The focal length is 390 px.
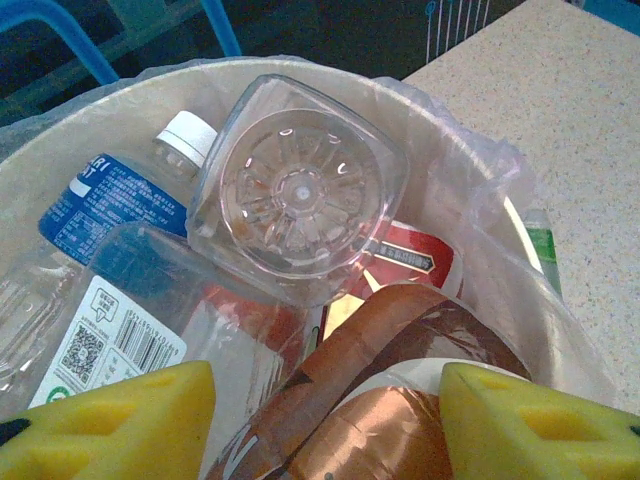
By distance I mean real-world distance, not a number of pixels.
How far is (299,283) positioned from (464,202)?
2.93 inches

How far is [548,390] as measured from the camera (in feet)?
0.244

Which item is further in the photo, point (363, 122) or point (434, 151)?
point (434, 151)

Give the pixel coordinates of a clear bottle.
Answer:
[301, 191]

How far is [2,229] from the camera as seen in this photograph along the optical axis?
0.186m

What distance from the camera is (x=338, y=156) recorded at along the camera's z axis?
11.4 centimetres

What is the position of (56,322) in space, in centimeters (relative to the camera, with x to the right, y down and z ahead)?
(-10.8, 3.4, 15.8)

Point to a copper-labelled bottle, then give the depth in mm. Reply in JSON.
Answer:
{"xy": [400, 331], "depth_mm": 103}

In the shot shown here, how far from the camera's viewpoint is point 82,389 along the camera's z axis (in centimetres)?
13.4

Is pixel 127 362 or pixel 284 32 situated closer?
pixel 127 362

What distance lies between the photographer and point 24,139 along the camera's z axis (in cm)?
18.5

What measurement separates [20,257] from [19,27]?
22.2cm

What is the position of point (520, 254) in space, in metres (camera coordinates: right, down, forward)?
(0.065, 0.005, 0.126)

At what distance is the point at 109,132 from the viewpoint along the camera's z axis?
19.8 cm

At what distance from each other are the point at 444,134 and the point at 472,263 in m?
0.051

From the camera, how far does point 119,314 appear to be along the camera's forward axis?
0.134m

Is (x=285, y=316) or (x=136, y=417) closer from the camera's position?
(x=136, y=417)

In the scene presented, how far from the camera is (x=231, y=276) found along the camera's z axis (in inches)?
4.79

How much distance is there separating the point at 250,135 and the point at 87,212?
10.3cm
